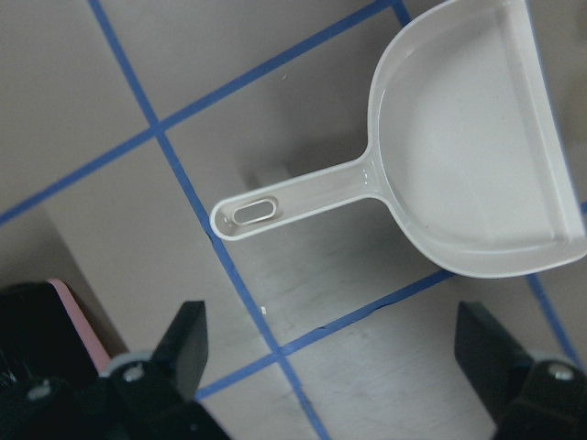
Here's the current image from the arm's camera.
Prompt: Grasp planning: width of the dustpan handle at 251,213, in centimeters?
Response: 3.3 centimeters

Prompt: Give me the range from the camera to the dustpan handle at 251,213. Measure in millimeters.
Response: 366 millimeters

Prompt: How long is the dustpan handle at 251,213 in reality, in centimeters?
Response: 14.0 centimeters

